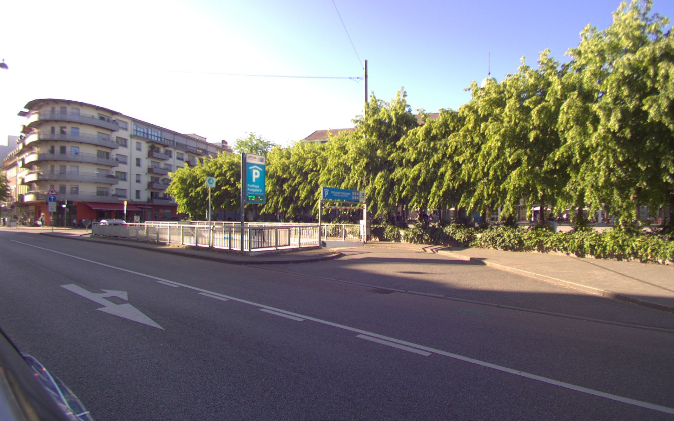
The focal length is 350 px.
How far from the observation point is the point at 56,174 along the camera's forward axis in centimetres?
5129

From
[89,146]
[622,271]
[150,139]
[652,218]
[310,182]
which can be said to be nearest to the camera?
[622,271]

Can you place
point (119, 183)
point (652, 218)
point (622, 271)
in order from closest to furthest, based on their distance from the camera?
point (622, 271), point (652, 218), point (119, 183)

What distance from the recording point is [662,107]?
962cm

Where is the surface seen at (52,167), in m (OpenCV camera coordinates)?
(-41.17, -6.05, 51.68)

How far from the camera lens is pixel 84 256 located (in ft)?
46.5

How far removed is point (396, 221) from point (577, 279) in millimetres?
12812

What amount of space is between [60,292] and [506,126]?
17.0m

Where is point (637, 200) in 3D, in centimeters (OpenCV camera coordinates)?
(914, -24, 1048)

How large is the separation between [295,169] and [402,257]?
1561 centimetres

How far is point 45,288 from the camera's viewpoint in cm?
742

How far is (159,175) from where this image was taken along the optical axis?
216ft

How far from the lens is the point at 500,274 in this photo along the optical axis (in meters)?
9.60

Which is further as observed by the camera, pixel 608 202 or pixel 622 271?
pixel 608 202

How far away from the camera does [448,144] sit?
14.8 meters

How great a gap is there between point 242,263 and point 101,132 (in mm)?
56248

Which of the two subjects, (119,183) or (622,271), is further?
(119,183)

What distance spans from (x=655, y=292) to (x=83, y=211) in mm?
63686

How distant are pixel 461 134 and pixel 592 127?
5.61m

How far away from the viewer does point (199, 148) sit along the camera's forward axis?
78521 millimetres

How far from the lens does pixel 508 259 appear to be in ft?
38.0

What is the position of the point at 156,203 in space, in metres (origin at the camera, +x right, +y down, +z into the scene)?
(-32.27, -1.05, 64.54)
